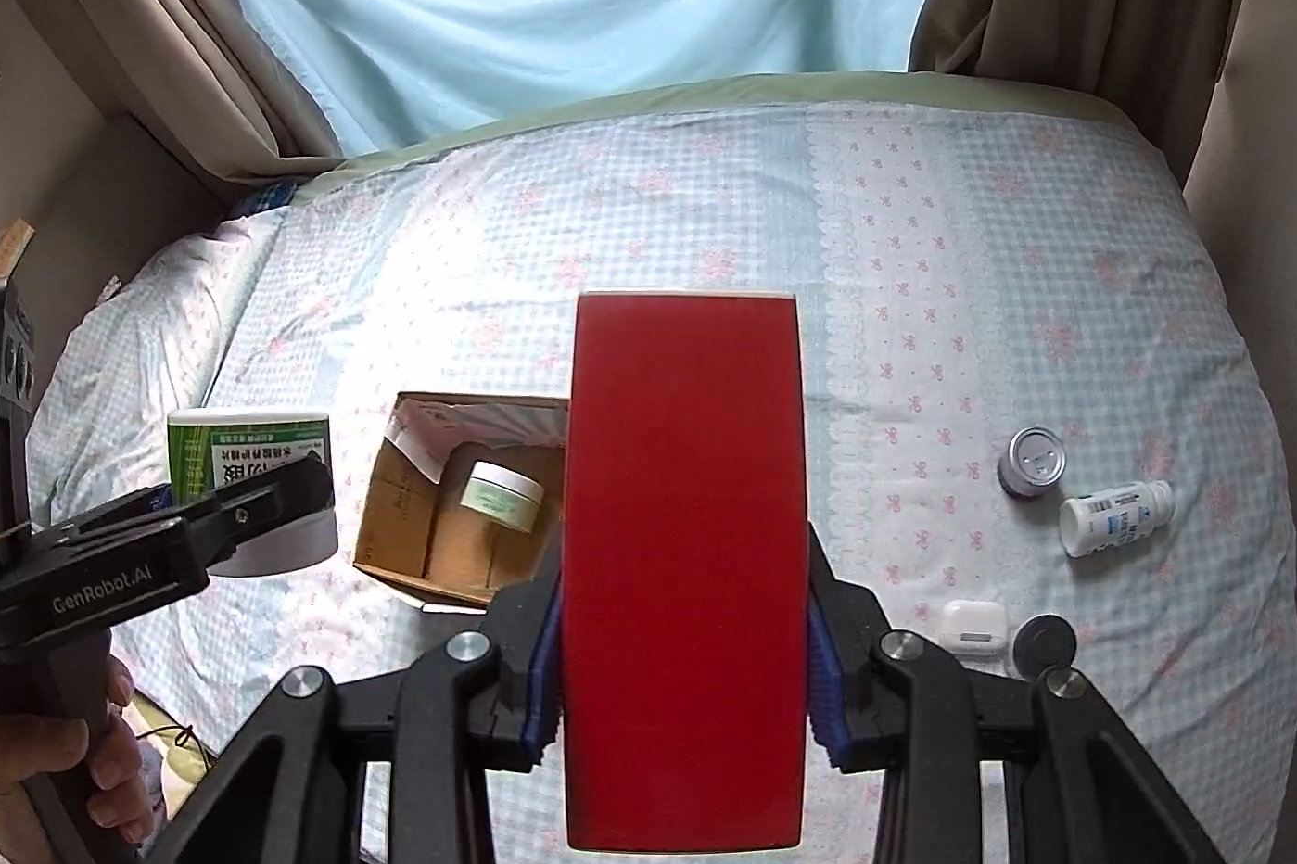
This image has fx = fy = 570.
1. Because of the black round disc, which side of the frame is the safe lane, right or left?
Left
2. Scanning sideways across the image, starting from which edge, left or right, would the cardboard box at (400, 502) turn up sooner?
Left
